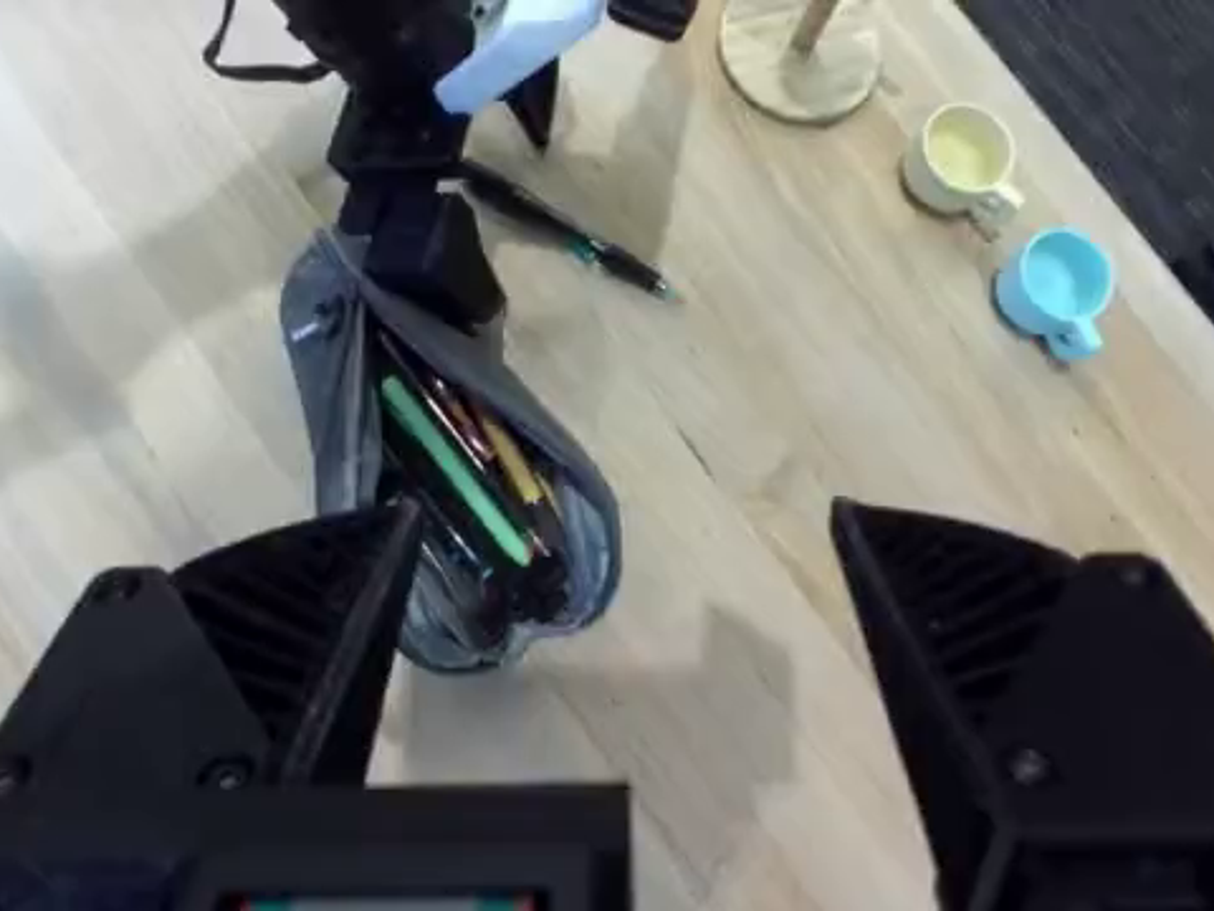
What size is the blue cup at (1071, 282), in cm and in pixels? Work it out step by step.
Physical size ≈ 5.9 cm
Endpoints: (1032, 332), (1098, 249)
Apparent size = √((1098 − 1032)² + (332 − 249)²) = 106 px
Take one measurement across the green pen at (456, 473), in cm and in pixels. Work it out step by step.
Physical size ≈ 11.3 cm
Endpoints: (382, 380), (529, 564)
Apparent size = √((529 − 382)² + (564 − 380)²) = 236 px
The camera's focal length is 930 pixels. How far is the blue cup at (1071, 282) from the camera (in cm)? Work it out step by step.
Distance = focal length × physical size ÷ apparent size = 930 × 5.9 ÷ 106 = 51.8 cm
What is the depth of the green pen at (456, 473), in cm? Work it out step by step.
Distance = focal length × physical size ÷ apparent size = 930 × 11.3 ÷ 236 = 44.5 cm
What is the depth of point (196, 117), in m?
0.501
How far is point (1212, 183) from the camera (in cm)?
164.9
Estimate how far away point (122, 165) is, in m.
0.490
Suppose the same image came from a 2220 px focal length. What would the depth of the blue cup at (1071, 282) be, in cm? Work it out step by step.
Distance = focal length × physical size ÷ apparent size = 2220 × 5.9 ÷ 106 = 123.6 cm
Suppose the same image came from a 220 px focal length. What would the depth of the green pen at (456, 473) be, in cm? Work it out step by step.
Distance = focal length × physical size ÷ apparent size = 220 × 11.3 ÷ 236 = 10.5 cm
